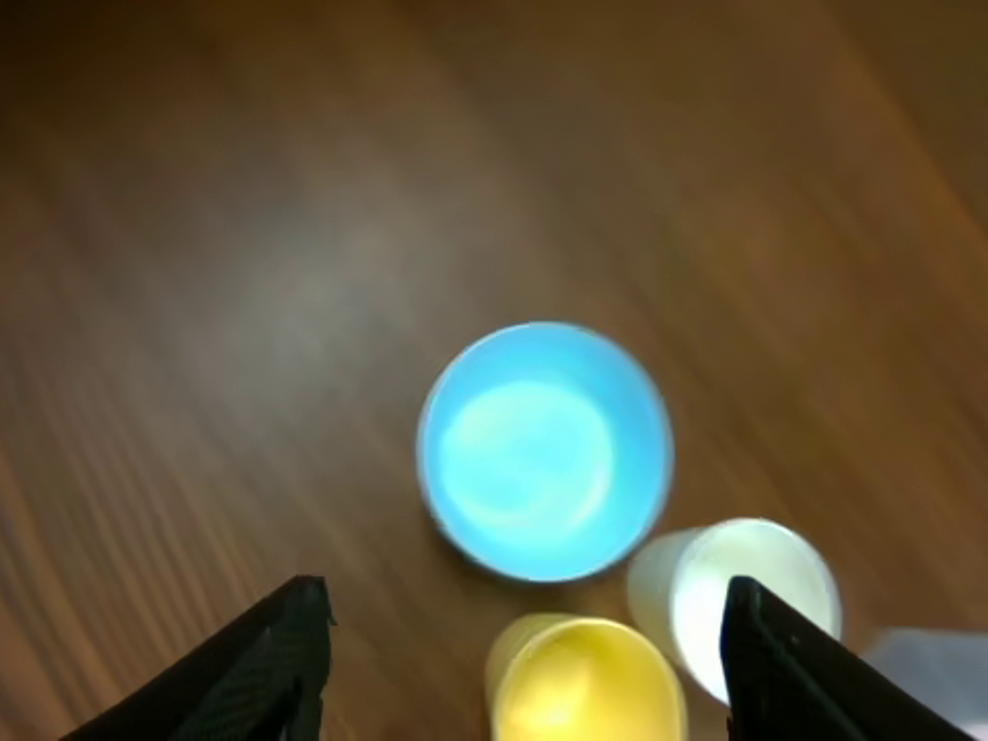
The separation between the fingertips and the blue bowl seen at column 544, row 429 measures 26.0 cm.
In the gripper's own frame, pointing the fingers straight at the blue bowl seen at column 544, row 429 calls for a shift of 0.7 cm right and 11.1 cm down.
